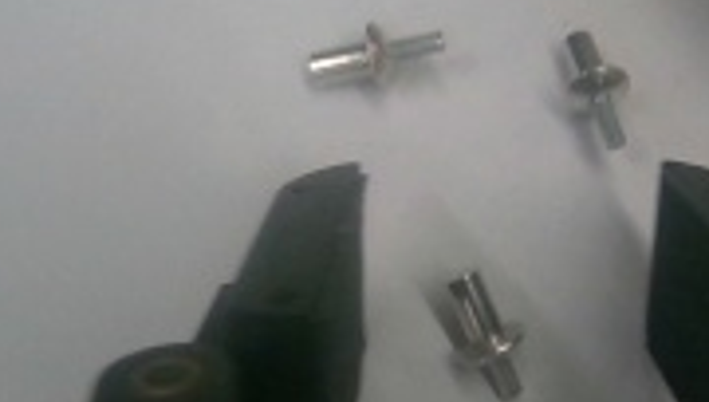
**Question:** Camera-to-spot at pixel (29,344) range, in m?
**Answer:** approximately 0.116 m

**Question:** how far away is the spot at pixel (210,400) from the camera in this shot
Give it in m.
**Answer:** approximately 0.065 m

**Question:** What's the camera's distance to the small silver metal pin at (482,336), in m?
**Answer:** approximately 0.107 m

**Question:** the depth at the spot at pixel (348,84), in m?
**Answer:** approximately 0.124 m

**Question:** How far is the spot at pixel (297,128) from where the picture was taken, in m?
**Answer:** approximately 0.123 m

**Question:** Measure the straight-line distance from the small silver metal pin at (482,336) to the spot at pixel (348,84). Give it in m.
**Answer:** approximately 0.042 m

